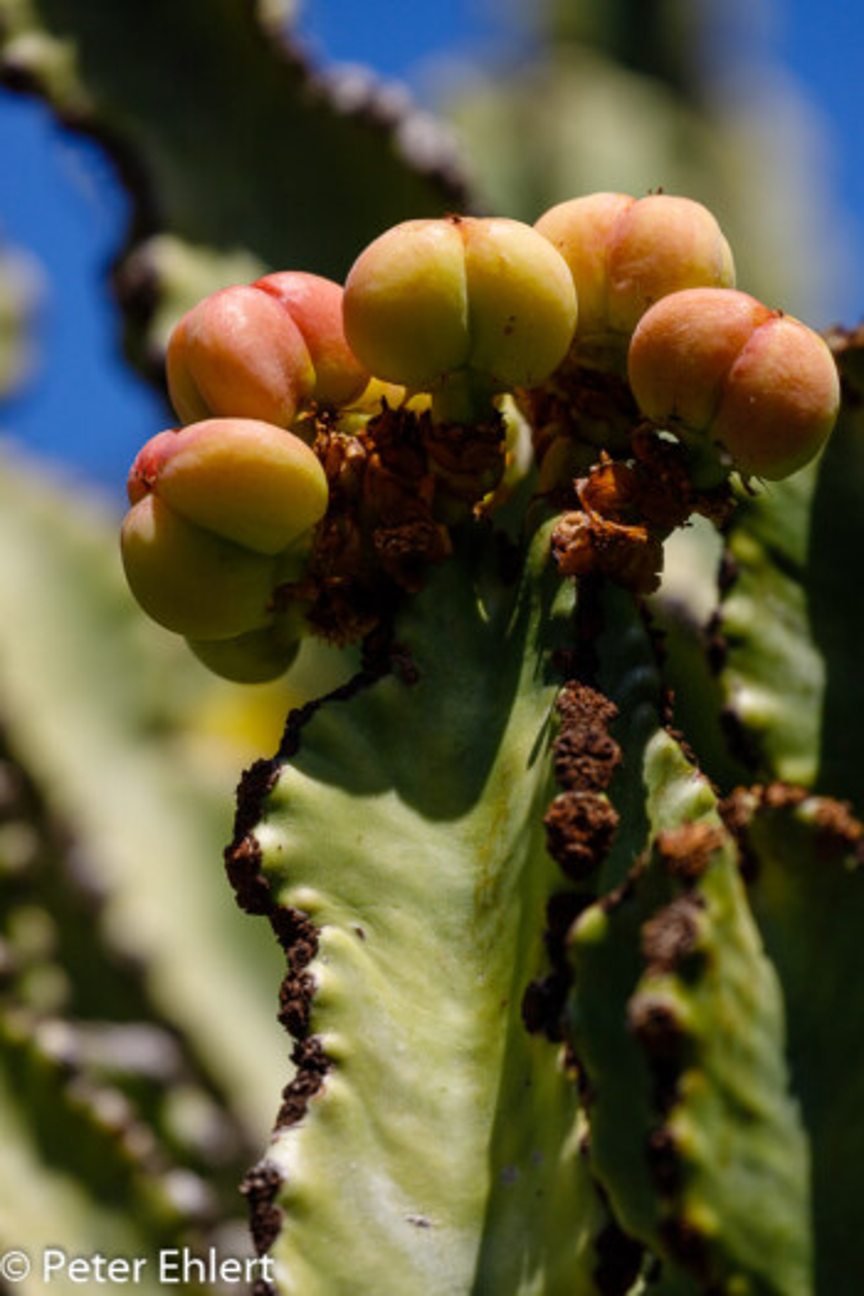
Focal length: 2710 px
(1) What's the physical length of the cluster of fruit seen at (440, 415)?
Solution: roughly 3.9 centimeters
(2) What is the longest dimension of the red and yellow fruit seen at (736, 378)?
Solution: roughly 1.2 centimeters
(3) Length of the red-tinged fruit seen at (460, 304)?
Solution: roughly 1.3 centimeters
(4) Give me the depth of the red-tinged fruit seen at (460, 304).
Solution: roughly 15.0 centimeters
